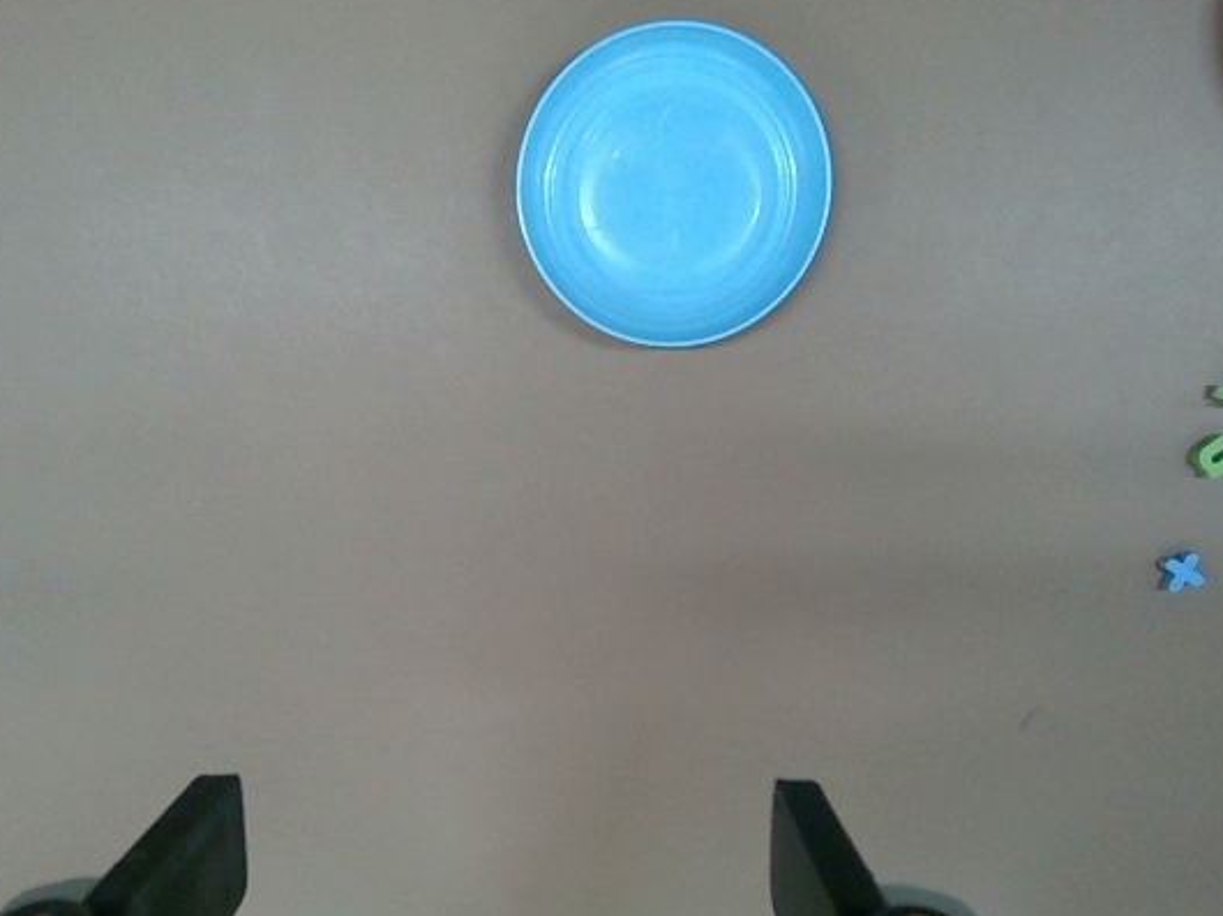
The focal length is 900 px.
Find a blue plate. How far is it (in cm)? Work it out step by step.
Position in the image: (677, 169)
Edge pixels: (673, 21), (673, 344)
Span in pixels = 344 - 21 = 323 px
Physical span ~ 19.9 cm
Distance = focal length * physical span / span in pixels = 900 * 19.9 / 323 = 55.4 cm
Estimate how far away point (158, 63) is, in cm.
58.6
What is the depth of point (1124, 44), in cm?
56.7
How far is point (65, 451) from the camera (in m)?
0.635
